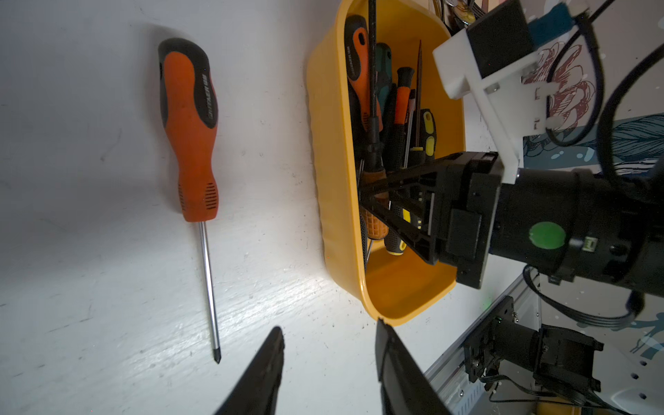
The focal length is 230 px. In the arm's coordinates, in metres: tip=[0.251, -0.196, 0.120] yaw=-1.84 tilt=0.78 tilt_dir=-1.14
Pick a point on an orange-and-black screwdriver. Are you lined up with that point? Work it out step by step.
Orange-and-black screwdriver: pixel (188, 125)
Where the gripper would land if it went straight down: (247, 274)
Gap right in the image ≈ -0.041 m
Gap up in the image ≈ 0.093 m
Image right, in the arm's axes = (cos(yaw), sin(yaw)) = (cos(-1.84), sin(-1.84)) = (-0.266, -0.964)
Image up, in the arm's axes = (-sin(yaw), cos(yaw)) = (0.964, -0.266)
Move = gap right · image right + gap up · image up = -0.041 · (-0.266, -0.964) + 0.093 · (0.964, -0.266) = (0.101, 0.015) m
New position = tip + move = (0.251, -0.196) + (0.101, 0.015) = (0.352, -0.181) m
Distance to move = √(0.101² + 0.015²) = 0.102 m
Lined up (within 0.02 m)? 0.102 ≥ 0.02, so no
